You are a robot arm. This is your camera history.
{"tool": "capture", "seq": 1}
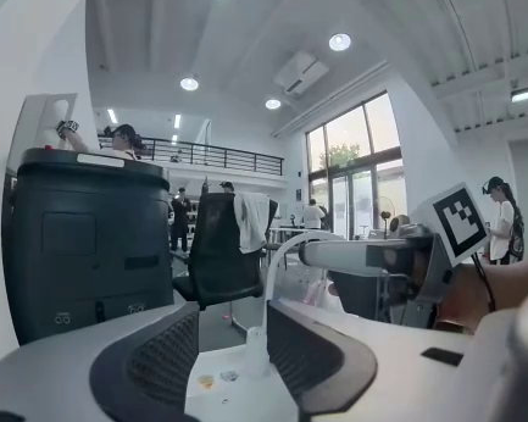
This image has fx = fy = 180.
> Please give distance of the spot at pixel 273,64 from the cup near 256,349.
about 605.2 centimeters
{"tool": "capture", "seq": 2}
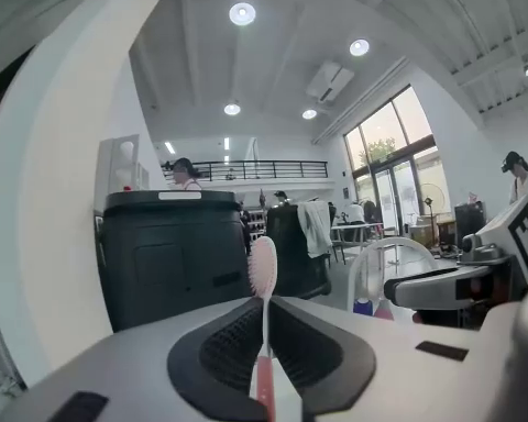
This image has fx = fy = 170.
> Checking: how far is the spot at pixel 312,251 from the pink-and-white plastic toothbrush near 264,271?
about 79.6 centimeters
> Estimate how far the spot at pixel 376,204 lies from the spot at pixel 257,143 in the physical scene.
about 481.0 centimeters
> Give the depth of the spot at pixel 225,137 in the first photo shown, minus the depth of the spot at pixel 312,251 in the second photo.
510.4 centimeters
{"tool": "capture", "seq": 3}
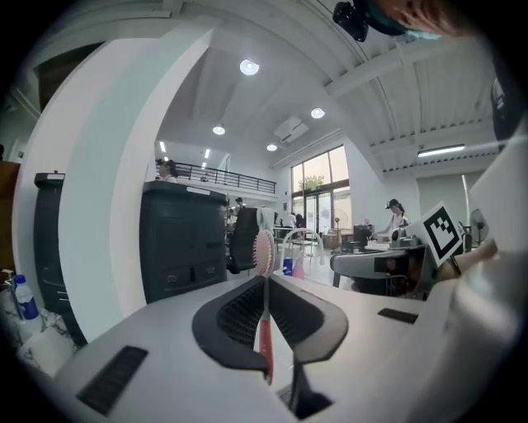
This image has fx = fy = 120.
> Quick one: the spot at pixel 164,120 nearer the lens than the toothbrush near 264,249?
no
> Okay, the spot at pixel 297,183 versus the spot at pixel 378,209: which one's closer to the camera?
the spot at pixel 378,209
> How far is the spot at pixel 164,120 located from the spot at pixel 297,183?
about 717.0 centimeters
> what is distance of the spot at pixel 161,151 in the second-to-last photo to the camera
about 558.8 centimeters
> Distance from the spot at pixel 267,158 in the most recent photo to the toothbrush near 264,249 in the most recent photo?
about 778.6 centimeters
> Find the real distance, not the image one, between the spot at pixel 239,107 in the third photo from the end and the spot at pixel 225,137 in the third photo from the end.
about 123.7 centimeters
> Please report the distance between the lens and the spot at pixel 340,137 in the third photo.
about 441.4 centimeters
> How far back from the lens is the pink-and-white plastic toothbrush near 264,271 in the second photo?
about 10.2 centimeters
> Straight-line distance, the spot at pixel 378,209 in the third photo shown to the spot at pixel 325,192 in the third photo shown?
about 239.3 centimeters
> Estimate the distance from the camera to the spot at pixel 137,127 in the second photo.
about 202.4 centimeters
